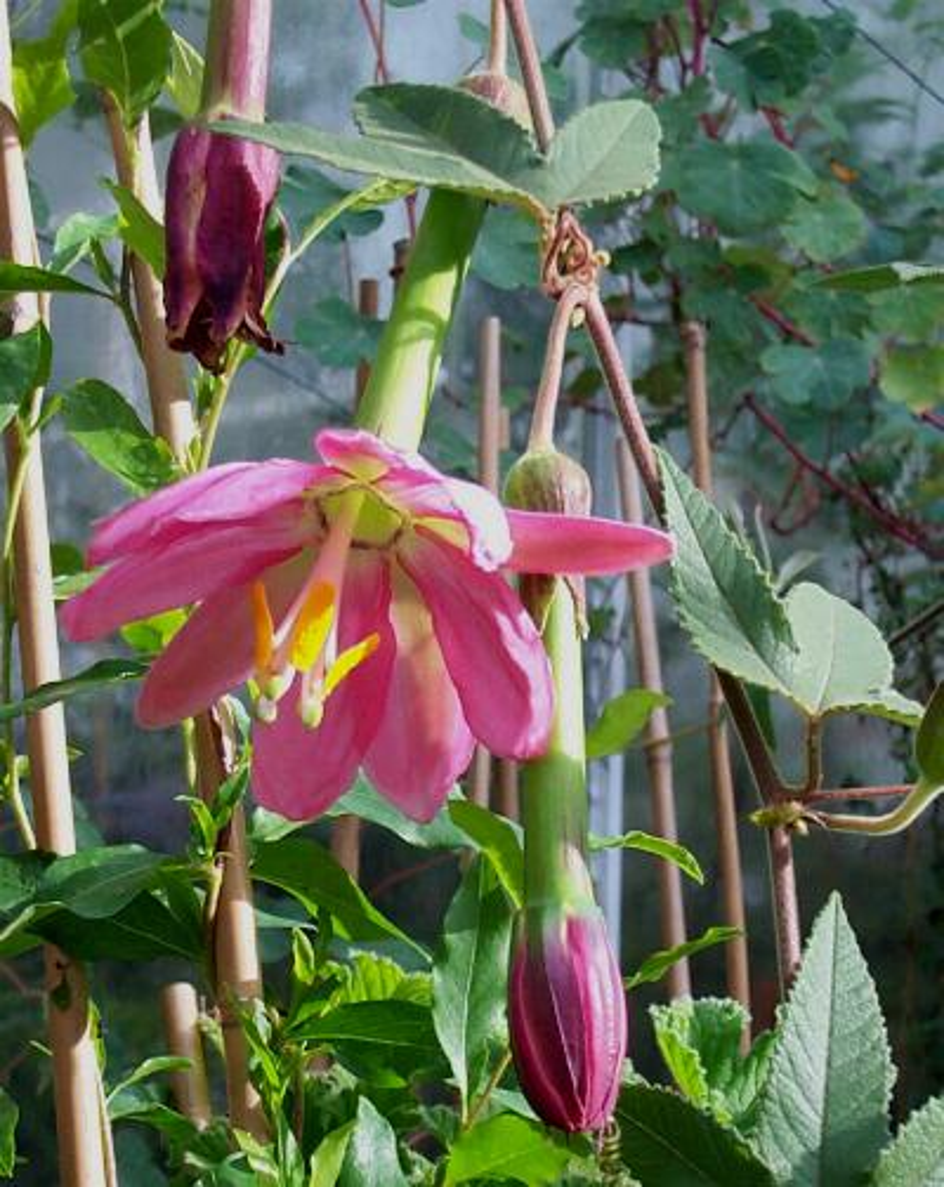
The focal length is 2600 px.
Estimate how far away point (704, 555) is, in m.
0.506
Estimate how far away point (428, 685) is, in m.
0.503
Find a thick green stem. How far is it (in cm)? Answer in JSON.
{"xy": [558, 775], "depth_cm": 47.3}
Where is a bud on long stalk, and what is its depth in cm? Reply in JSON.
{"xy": [560, 862], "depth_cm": 46.9}
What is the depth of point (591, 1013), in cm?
44.4
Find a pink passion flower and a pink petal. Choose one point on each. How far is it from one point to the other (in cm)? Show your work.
Pink passion flower: pixel (348, 614), depth ≈ 50.9 cm
Pink petal: pixel (348, 711), depth ≈ 49.8 cm
Difference across the image ≈ 1.8 cm
Depth difference = 50.9 - 49.8 = 1.1 cm
Total distance = sqrt(difference across the image^2 + depth difference^2) = sqrt(1.8^2 + 1.1^2) = 2.1 cm
